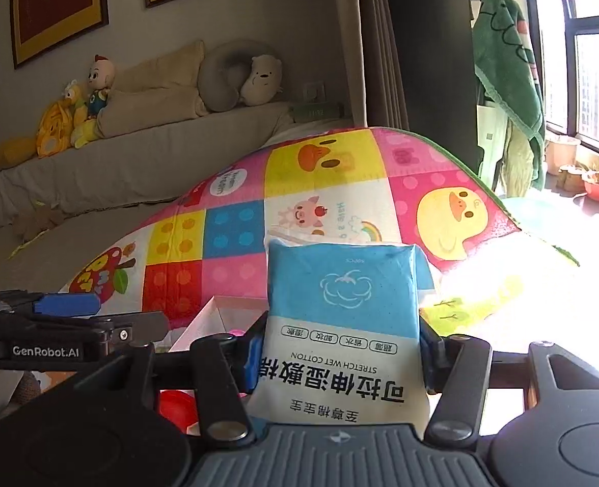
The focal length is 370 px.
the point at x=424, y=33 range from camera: 909 millimeters.
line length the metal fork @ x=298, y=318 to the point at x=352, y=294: Metal fork not found.
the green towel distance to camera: 1148 millimeters.
